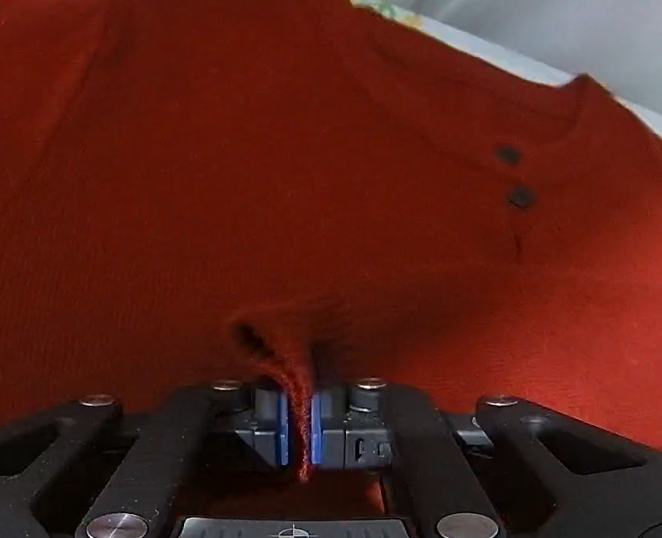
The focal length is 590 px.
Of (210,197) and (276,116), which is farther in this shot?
(276,116)

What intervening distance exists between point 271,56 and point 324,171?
0.177 feet

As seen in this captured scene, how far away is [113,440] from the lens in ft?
0.280

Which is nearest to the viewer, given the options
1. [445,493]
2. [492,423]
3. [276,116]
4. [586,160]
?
[445,493]

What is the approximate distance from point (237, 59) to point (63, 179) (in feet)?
0.272

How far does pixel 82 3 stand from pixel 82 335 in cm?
12.6

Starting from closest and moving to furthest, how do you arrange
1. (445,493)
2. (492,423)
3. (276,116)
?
(445,493) → (492,423) → (276,116)

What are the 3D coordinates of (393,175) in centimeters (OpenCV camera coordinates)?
(2.2, -3.3, 21.2)

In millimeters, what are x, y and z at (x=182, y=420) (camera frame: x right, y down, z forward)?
(-23, 24, 88)

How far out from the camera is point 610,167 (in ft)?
0.891

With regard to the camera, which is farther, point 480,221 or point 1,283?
point 480,221

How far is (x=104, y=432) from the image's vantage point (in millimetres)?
84

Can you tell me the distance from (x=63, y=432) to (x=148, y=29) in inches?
6.46

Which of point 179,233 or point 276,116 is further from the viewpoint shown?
point 276,116

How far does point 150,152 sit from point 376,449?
0.121m

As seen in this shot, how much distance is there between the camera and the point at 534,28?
0.374m

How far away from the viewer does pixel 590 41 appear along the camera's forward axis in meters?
0.382

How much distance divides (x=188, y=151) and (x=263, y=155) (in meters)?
0.025

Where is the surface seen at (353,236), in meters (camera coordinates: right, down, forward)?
(0.007, -0.011, 0.194)

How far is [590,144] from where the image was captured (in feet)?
0.905

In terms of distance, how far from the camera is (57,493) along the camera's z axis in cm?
6.9

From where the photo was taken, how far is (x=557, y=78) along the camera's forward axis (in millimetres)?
325

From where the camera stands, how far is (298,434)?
11.1cm
